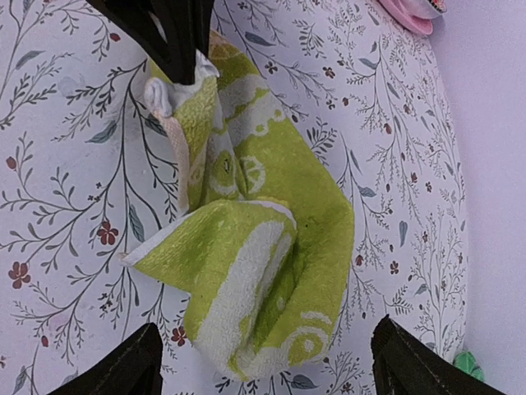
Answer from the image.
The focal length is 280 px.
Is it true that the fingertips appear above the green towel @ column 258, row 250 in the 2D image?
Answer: No
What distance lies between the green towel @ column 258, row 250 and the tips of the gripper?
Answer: Approximately 2.2 inches
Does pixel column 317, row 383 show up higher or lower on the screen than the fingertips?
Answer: Lower
